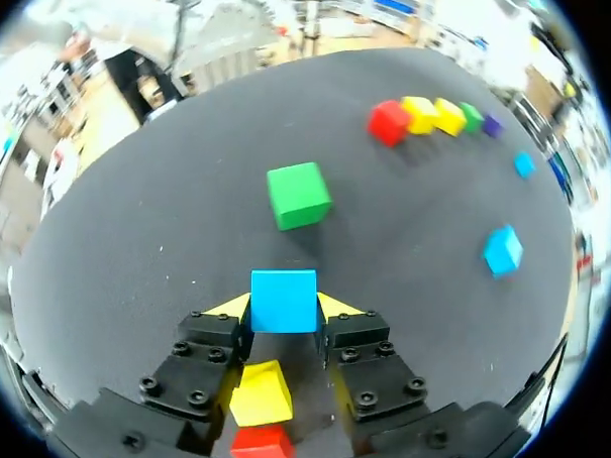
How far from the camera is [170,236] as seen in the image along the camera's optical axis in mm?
137

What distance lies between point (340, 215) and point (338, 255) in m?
0.03

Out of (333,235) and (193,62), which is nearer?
(333,235)

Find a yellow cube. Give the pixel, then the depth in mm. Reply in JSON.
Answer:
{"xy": [261, 393], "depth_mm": 83}

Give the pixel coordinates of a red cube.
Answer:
[261, 443]

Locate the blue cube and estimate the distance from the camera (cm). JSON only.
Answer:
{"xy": [284, 295], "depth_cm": 9.4}

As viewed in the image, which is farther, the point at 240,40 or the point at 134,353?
the point at 240,40

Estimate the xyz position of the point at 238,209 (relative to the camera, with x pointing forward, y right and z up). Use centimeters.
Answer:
(14.9, -4.8, 1.4)

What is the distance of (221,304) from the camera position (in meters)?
0.12

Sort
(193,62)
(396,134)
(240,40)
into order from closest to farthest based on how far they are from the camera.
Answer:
(396,134)
(193,62)
(240,40)

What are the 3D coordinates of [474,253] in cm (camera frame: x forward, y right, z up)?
(15.1, 15.6, -2.5)

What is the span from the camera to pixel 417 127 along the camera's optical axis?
0.18 meters

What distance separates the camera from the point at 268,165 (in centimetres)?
16.4

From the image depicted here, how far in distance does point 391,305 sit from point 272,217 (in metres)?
0.10

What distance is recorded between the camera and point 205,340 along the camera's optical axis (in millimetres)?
60

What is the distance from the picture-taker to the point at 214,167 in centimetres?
16.0

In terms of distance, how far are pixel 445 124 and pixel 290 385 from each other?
30.2 cm

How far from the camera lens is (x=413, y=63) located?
283 millimetres

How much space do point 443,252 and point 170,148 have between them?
0.26 metres

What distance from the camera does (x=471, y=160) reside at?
193mm
